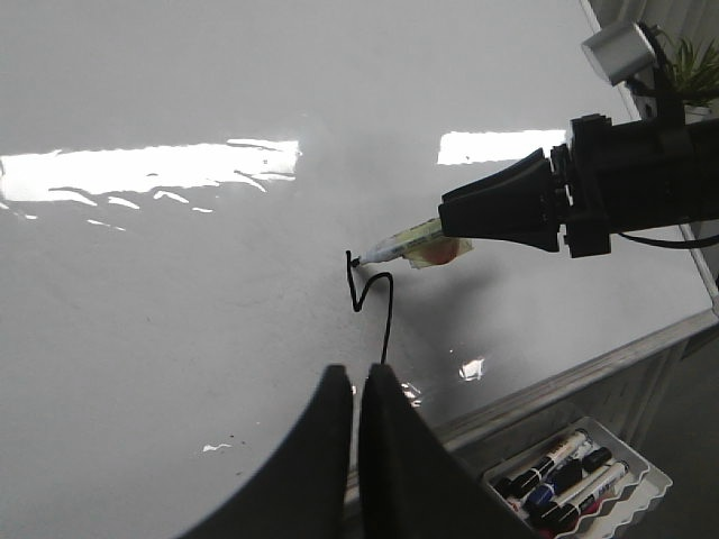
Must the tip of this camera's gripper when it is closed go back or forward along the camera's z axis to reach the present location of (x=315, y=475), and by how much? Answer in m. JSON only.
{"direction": "back", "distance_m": 0.043}

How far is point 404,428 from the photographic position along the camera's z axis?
8.6cm

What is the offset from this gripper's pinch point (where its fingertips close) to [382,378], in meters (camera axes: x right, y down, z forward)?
(0.005, -0.008, -0.012)

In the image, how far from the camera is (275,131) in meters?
0.39

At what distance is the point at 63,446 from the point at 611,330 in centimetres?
45.6

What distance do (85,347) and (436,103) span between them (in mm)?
336

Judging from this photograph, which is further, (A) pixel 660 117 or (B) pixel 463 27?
(B) pixel 463 27

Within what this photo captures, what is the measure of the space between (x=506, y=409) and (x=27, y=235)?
13.42 inches

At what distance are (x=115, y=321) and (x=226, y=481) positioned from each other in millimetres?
104

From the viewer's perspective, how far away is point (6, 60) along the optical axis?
304 millimetres

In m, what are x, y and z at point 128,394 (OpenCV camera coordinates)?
(-0.119, 0.076, 0.288)

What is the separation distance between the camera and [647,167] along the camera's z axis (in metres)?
0.28

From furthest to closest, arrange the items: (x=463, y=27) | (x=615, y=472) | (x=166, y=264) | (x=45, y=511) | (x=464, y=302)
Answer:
(x=615, y=472) → (x=463, y=27) → (x=464, y=302) → (x=166, y=264) → (x=45, y=511)

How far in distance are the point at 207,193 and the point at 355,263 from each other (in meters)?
0.11

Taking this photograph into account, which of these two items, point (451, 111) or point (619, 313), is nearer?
point (451, 111)

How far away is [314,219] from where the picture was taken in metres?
0.38

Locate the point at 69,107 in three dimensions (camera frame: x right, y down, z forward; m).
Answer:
(-0.164, -0.079, 0.315)

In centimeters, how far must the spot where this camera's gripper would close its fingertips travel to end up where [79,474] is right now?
21.4

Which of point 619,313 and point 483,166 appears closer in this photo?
point 483,166

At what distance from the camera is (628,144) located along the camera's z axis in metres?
0.29

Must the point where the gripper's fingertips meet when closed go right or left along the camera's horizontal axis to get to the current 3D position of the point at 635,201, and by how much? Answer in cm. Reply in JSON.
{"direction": "right", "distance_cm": 14.3}

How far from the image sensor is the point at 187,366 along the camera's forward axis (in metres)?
0.31

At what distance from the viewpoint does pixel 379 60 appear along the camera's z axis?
0.46 m

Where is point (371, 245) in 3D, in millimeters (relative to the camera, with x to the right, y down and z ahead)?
(8, -1, 401)

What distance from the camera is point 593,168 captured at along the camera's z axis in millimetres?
291

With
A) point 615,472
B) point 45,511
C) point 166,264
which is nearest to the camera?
point 45,511

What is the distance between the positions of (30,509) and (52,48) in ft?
0.80
